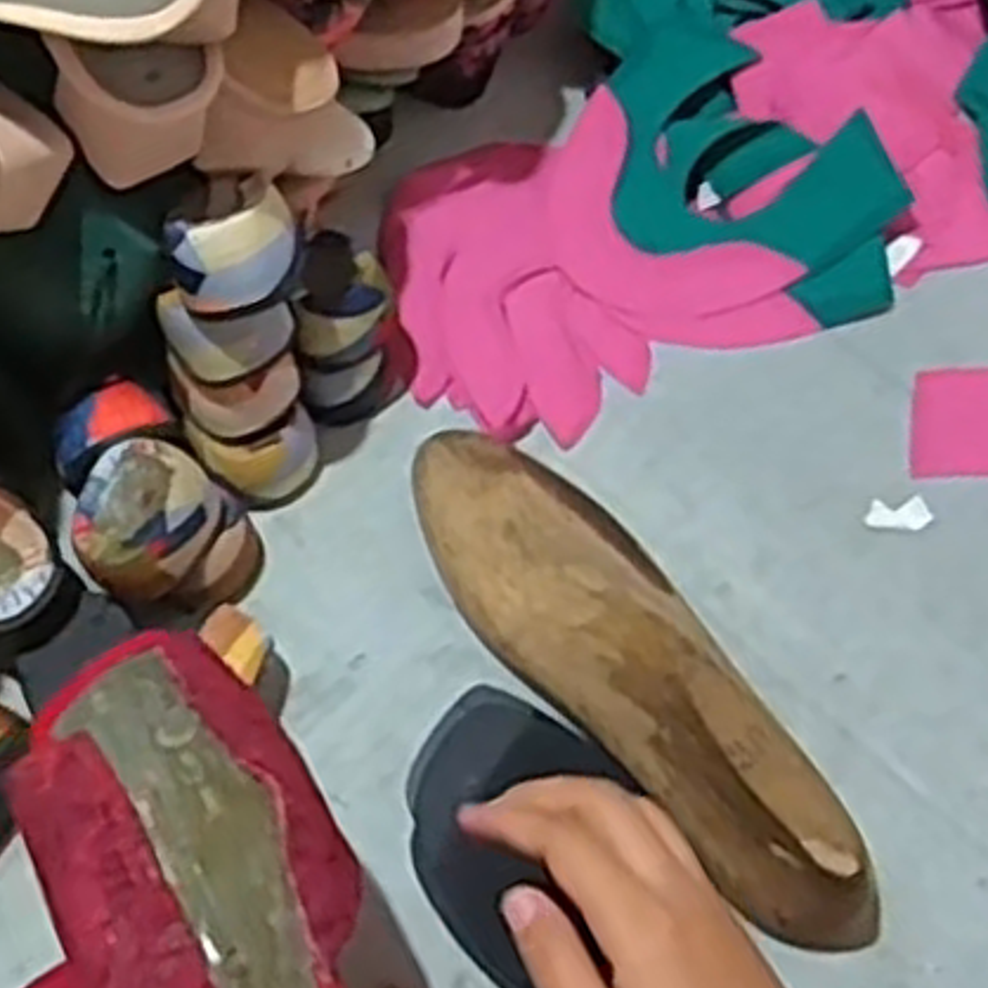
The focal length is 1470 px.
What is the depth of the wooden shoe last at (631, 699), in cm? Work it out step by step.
Opposite edges: (420, 446), (880, 929)
Physical size ≈ 25.7 cm
Apparent size = √((880 - 420)² + (929 - 446)²) = 667 px
Distance from the camera = focal length · physical size / apparent size = 1470 · 25.7 / 667 = 56.6 cm
